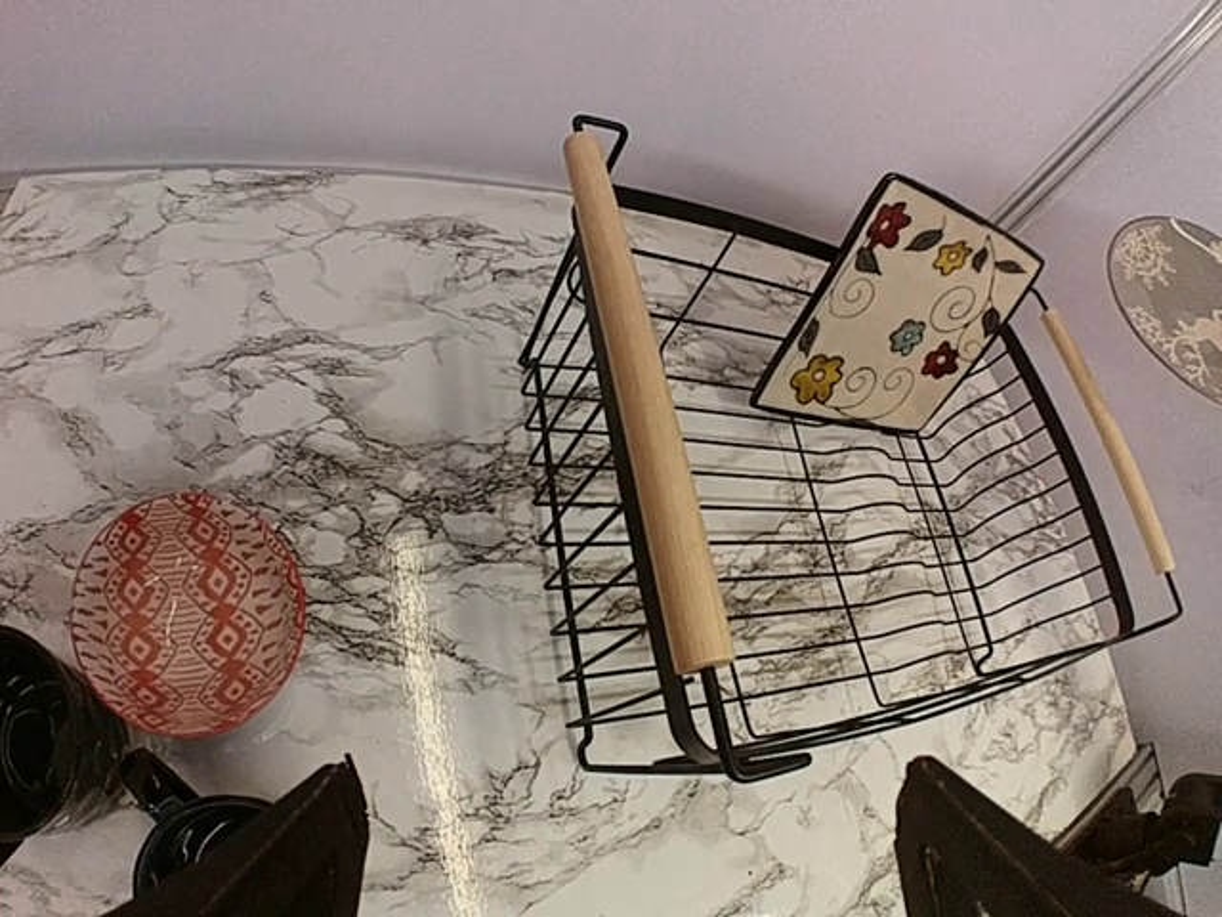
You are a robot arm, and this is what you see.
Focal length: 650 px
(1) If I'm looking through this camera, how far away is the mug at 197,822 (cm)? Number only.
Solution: 18.2
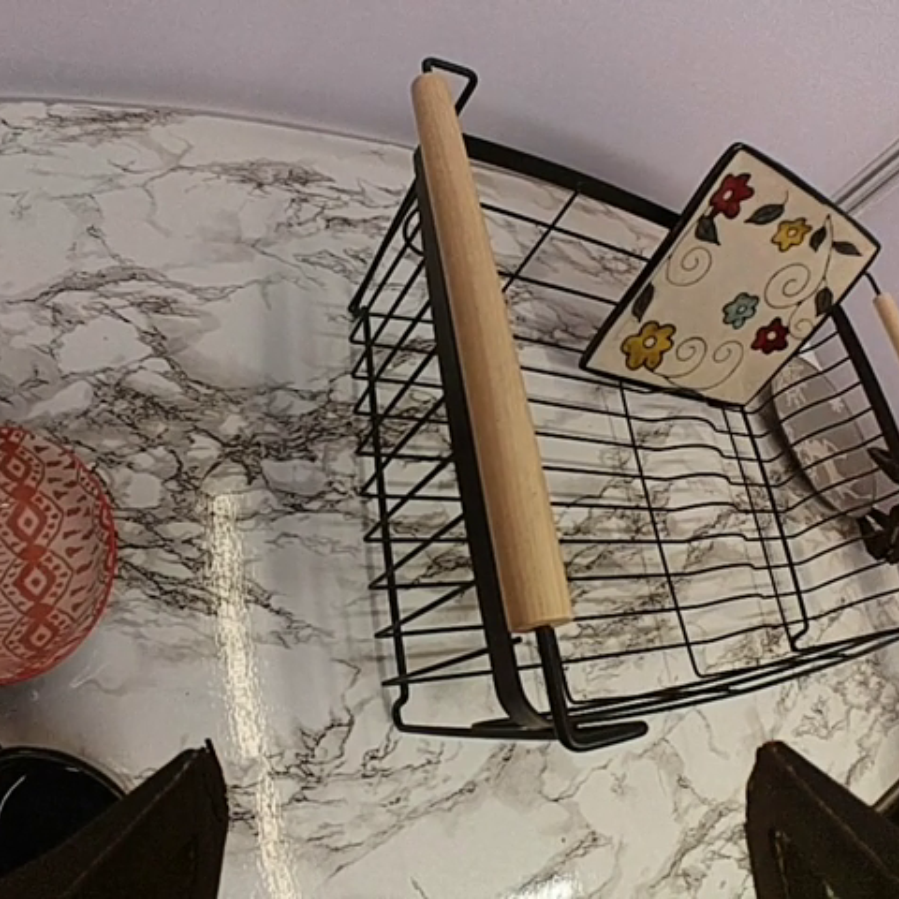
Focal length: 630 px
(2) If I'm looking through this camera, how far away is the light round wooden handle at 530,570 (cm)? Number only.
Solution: 16.8
